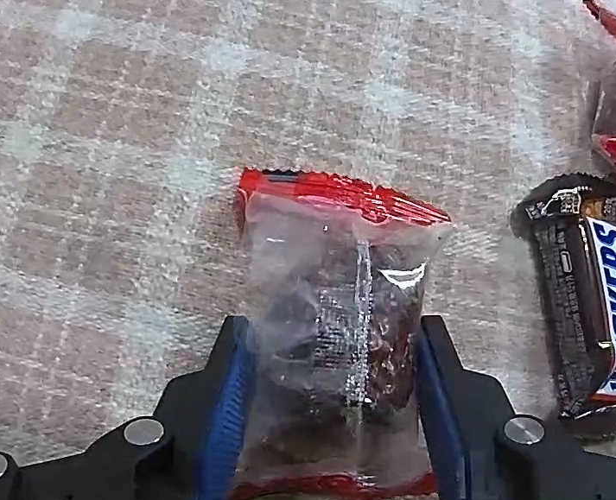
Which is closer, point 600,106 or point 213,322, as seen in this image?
point 213,322

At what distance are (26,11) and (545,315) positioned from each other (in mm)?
181

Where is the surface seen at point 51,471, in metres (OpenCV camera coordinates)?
(-0.042, 0.037, 0.075)

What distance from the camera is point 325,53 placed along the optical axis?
0.492 ft

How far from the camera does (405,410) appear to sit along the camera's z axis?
0.357 feet

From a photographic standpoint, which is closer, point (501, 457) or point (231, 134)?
point (501, 457)

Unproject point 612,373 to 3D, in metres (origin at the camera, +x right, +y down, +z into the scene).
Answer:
(0.083, 0.036, 0.126)

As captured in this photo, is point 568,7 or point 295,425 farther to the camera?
point 568,7

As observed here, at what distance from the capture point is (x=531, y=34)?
0.553 feet

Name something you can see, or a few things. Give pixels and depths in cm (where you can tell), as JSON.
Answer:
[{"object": "clear pouch", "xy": [336, 312]}, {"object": "checked counter", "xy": [42, 53], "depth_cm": 13.2}]

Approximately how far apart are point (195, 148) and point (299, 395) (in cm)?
6.9

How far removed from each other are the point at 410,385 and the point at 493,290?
0.05 metres

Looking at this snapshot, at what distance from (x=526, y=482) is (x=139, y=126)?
0.397 feet

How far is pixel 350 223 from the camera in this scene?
120 mm

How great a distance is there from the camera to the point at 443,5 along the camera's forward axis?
16.3 centimetres

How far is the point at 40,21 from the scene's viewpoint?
13.4 cm

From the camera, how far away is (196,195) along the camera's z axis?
13.3 centimetres

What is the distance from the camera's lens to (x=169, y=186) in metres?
0.13
